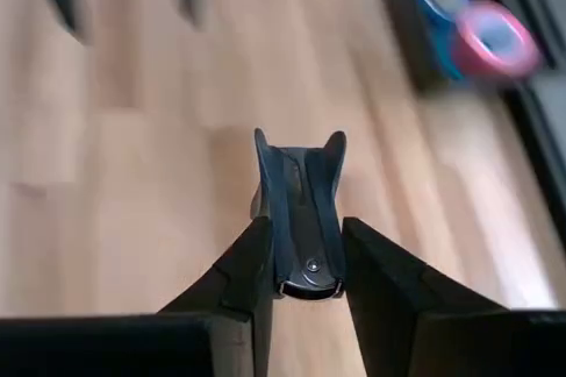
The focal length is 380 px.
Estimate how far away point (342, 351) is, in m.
0.250
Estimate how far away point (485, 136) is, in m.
0.329
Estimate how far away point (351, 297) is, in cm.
9.3
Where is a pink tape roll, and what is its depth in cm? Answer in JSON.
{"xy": [493, 44], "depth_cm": 30.6}
